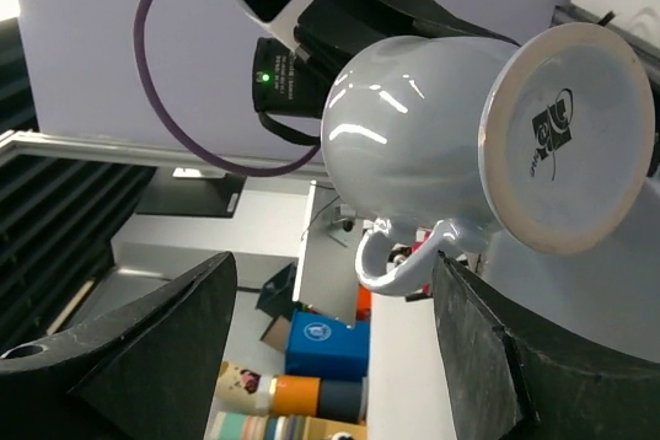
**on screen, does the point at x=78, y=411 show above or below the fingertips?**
Below.

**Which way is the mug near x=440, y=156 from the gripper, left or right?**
Right.

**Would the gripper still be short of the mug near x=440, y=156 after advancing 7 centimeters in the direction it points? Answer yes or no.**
No.

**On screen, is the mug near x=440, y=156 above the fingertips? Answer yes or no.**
Yes.

